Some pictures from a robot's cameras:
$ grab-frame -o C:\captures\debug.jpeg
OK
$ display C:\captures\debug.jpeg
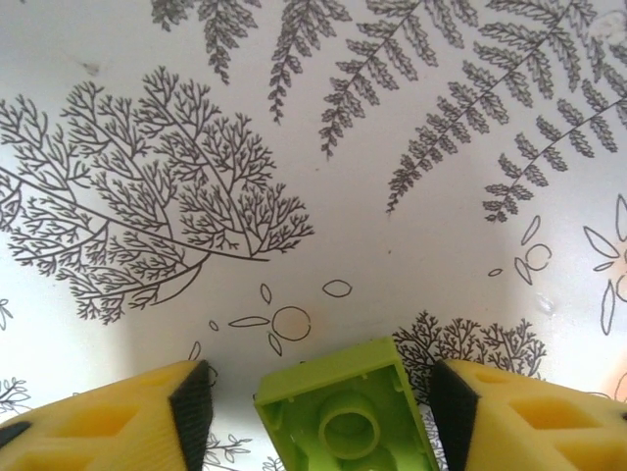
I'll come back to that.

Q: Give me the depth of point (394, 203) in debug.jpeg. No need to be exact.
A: Maybe 83 mm.
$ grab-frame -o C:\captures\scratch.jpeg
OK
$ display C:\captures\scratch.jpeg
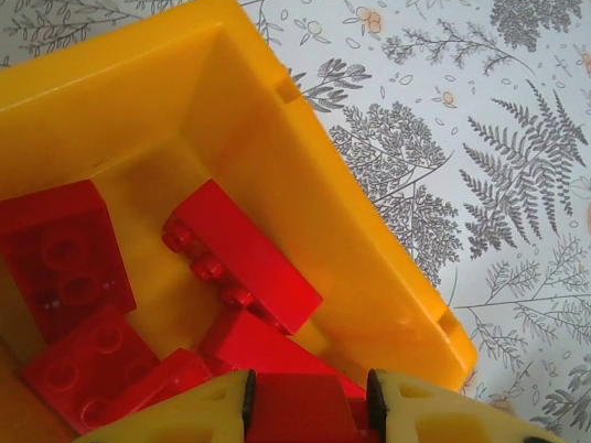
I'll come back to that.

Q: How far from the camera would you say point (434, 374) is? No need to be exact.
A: About 145 mm.
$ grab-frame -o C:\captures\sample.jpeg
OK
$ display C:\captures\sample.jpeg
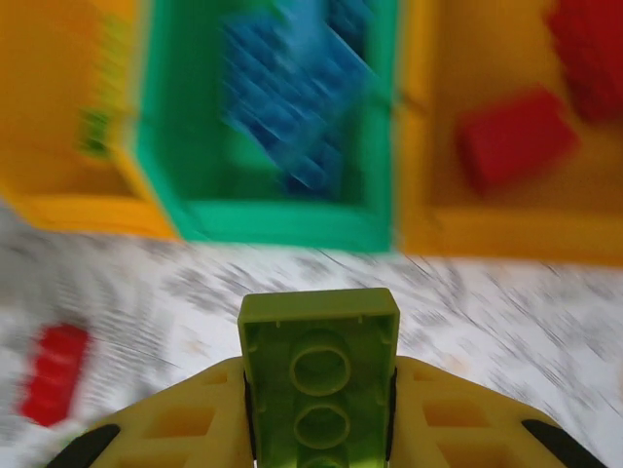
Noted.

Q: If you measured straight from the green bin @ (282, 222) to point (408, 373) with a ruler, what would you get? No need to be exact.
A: About 121 mm apart.
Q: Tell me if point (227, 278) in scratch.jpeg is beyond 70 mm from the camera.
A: yes
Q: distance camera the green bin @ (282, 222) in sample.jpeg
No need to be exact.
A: Close to 191 mm.
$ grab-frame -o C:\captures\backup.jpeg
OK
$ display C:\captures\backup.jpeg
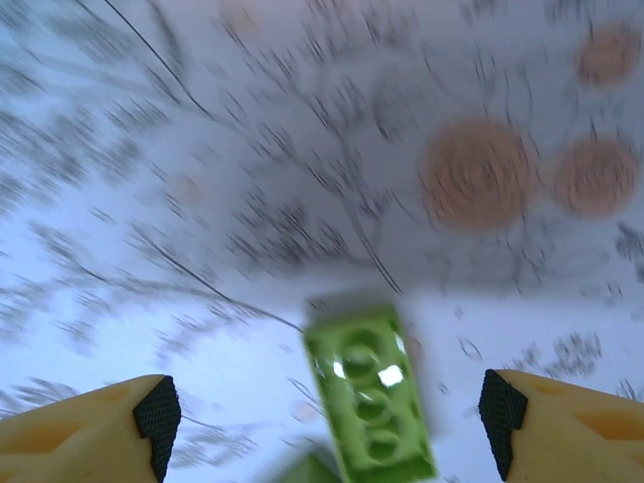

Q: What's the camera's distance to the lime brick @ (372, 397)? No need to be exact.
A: Its depth is about 133 mm.
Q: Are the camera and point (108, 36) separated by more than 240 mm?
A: no
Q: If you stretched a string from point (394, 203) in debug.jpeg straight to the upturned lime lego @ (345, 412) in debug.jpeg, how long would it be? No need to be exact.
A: My estimate is 46 mm.
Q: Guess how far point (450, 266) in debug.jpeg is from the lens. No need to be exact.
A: About 86 mm from the camera.
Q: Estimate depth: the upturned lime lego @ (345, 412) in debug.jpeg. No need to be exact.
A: Close to 82 mm.
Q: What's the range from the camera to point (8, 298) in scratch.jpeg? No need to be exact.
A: Approximately 151 mm.
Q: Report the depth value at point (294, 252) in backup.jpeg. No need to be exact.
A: Depth: 133 mm.
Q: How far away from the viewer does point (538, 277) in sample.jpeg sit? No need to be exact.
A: The camera is 193 mm from point (538, 277) in sample.jpeg.
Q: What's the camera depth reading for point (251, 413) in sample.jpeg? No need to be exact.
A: Roughly 85 mm from the viewpoint.
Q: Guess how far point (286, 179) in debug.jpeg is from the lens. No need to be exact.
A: Estimated at 82 mm.
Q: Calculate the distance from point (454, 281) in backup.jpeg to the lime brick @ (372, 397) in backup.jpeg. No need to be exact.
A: 49 mm
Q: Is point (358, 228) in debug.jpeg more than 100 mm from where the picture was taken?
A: no
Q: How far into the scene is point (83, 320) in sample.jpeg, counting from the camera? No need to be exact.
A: Looks like 276 mm.
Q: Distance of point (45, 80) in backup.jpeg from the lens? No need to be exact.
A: That's 120 mm.
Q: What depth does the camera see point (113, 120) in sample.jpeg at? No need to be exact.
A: That's 248 mm.
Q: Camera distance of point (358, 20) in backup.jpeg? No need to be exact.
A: Roughly 120 mm.
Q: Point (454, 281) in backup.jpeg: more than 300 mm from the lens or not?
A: no
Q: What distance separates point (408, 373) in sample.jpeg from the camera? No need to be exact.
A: Depth: 81 mm.
